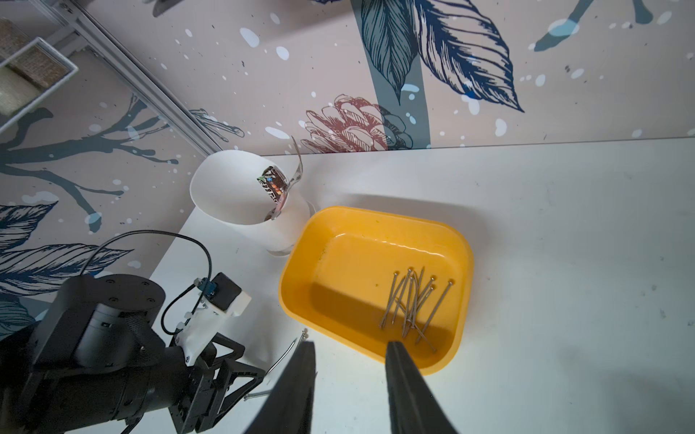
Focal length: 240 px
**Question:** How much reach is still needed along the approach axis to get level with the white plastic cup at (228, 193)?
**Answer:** About 30.5 centimeters

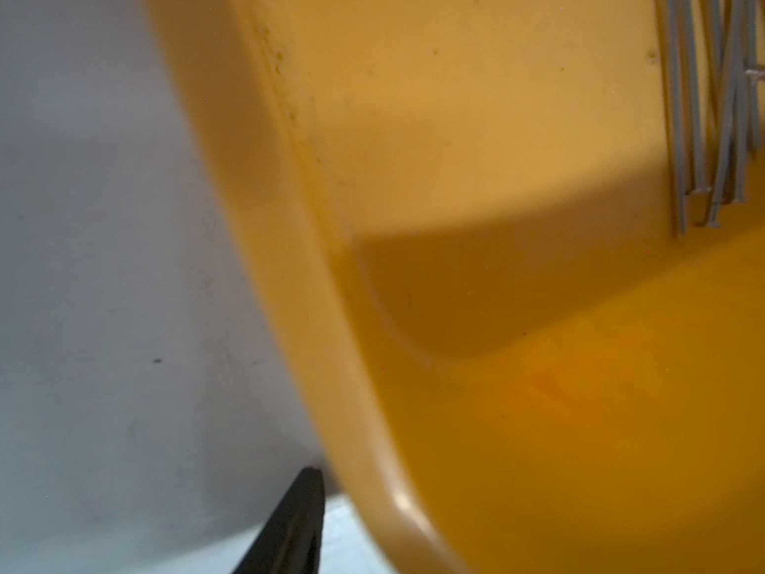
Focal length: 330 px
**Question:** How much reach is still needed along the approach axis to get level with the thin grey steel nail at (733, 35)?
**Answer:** About 6.5 centimeters

